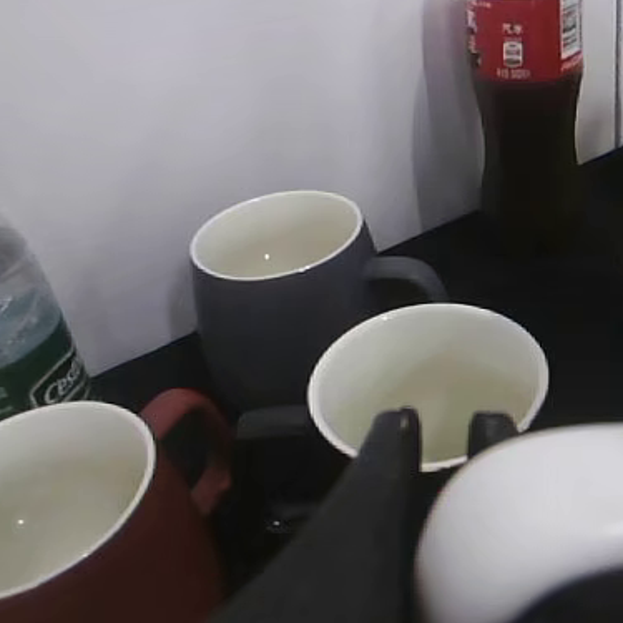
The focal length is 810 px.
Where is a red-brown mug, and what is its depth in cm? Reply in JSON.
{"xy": [24, 547], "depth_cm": 27.3}
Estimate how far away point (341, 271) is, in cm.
33.8
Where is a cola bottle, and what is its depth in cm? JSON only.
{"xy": [532, 49], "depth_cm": 40.0}
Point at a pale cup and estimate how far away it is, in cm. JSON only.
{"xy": [427, 381], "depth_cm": 29.8}
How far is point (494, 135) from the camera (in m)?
0.438
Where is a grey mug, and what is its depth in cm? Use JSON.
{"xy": [281, 283], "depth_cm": 32.8}
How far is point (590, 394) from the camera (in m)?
0.358
